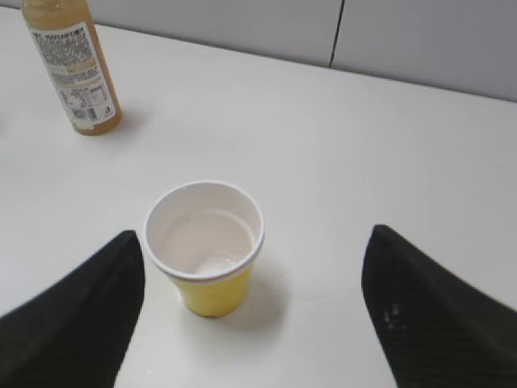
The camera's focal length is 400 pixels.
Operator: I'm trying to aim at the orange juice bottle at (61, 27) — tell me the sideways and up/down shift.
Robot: Left: 15.0 cm / up: 5.1 cm.
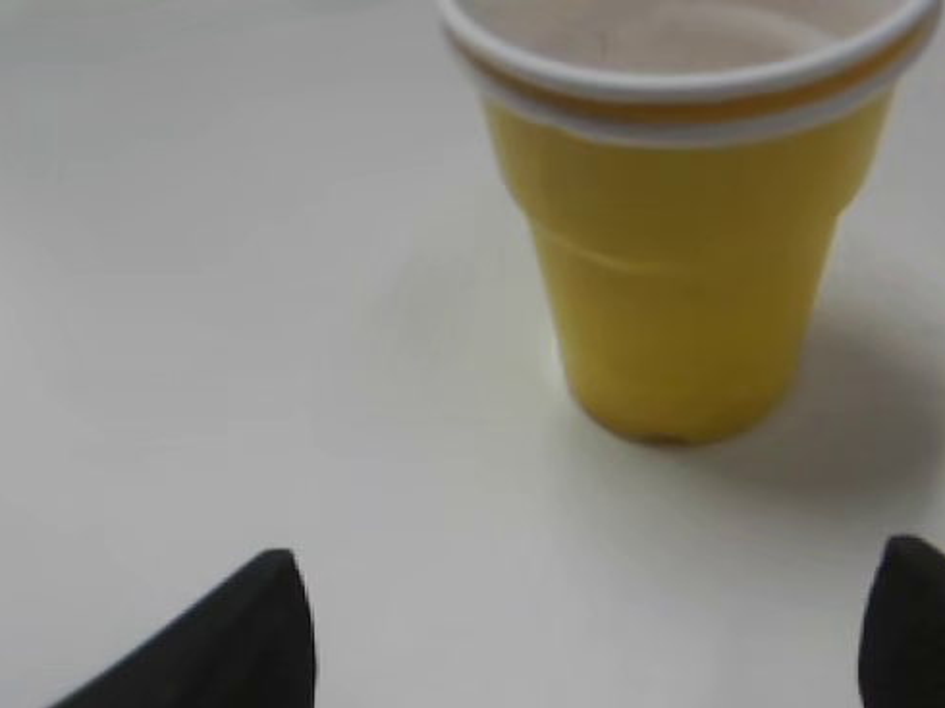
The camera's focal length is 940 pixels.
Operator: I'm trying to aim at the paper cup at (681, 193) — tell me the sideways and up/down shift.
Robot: Right: 1.2 cm / up: 5.0 cm.
